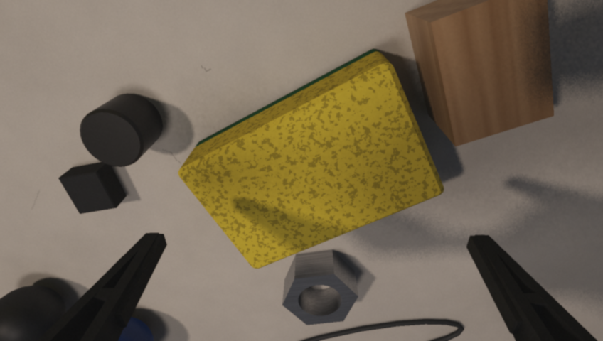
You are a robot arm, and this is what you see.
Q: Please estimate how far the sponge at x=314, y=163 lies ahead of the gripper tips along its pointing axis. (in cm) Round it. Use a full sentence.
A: The fingertips would draw level with the sponge at x=314, y=163 after a forward move of 4 centimeters.
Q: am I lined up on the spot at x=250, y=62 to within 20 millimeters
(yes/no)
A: No
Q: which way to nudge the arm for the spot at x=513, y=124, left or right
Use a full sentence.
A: Compared with the jaws, the spot at x=513, y=124 is off to the right.
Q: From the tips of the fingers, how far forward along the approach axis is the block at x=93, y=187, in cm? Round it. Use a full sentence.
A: The forward offset of the block at x=93, y=187 from the gripper's fingertips along the tool axis is 5 centimeters.
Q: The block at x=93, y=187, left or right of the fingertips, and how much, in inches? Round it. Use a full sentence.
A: Taken left-right from the claw, the block at x=93, y=187 is located 4 inches left.
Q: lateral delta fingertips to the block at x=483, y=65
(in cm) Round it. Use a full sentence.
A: The TCP must translate sideways to align with the block at x=483, y=65, by 6 centimeters right.
